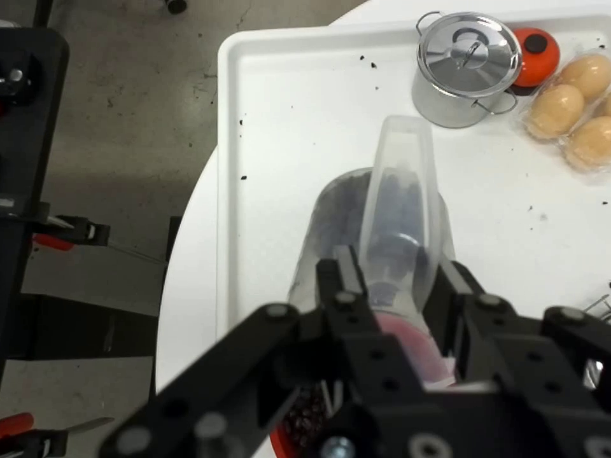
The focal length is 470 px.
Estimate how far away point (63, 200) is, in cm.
129.7
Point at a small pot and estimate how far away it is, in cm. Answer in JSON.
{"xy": [468, 51], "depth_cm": 45.4}
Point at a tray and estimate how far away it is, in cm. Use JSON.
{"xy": [562, 233], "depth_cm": 47.4}
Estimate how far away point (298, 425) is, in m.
0.412
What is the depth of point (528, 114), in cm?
47.1
